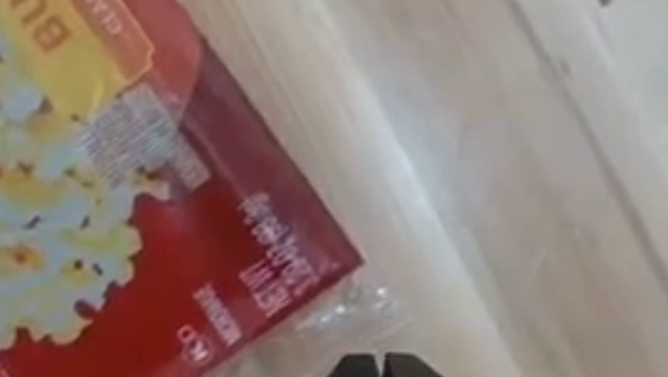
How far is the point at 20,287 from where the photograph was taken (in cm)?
13.0

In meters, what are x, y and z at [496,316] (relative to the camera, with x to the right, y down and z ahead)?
(0.031, 0.025, 0.155)

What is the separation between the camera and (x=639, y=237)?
0.159m

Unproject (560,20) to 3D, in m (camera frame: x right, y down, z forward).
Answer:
(0.047, -0.034, 0.170)

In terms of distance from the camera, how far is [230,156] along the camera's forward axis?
13.9 cm

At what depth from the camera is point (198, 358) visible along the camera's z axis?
131 mm

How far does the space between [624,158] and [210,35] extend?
0.287 feet

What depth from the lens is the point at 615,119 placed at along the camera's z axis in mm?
165

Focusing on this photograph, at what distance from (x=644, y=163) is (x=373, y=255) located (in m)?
0.058

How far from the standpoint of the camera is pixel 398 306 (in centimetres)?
15.5

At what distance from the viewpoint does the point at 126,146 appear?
0.447 ft

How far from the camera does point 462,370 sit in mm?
152

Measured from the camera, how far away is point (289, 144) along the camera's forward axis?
0.161 meters

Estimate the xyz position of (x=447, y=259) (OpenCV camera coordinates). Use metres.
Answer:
(0.022, 0.014, 0.157)

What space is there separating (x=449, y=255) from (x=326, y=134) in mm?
34

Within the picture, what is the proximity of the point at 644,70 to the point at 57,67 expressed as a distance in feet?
0.378

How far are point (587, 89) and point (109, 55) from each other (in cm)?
9.5

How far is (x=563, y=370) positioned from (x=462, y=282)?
0.026m
